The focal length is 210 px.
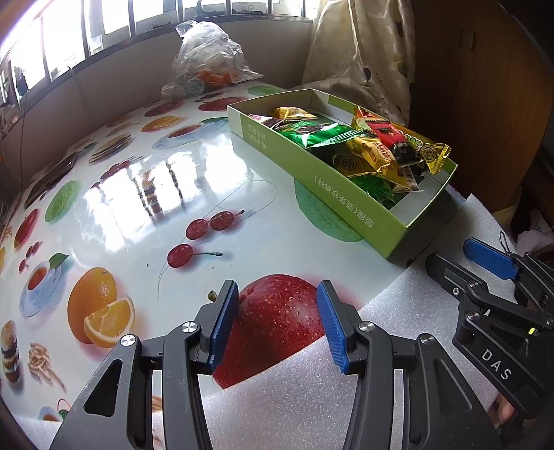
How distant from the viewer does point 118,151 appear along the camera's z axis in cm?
25.3

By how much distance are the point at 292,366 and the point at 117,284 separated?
5.28 inches

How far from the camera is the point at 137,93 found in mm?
393

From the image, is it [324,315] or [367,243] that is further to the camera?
[367,243]

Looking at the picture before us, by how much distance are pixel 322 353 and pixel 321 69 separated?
2.549ft

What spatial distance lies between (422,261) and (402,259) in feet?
0.053

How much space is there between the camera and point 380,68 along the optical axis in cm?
42.0

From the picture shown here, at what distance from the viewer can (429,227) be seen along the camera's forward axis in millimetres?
154

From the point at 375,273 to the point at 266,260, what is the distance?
0.246 feet

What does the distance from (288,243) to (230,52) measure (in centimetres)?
44.6

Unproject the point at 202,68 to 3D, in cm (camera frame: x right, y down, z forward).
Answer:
(-16.5, -37.0, 35.4)

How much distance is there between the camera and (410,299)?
11.2cm

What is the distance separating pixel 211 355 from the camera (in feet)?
0.216

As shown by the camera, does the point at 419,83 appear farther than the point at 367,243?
Yes

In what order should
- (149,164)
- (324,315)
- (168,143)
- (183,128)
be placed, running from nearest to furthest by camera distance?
(324,315) < (149,164) < (168,143) < (183,128)

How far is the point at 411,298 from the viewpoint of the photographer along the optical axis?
113 mm

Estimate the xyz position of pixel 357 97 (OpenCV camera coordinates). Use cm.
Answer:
(24.3, -40.4, 50.9)

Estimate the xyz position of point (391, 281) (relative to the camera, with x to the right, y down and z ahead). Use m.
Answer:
(0.080, 0.033, 0.128)

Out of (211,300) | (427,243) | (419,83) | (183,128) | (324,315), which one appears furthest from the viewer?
(419,83)

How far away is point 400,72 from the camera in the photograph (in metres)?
0.407

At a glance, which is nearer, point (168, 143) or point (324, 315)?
point (324, 315)

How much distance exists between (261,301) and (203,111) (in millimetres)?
340

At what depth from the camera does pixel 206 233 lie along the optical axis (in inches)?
6.03
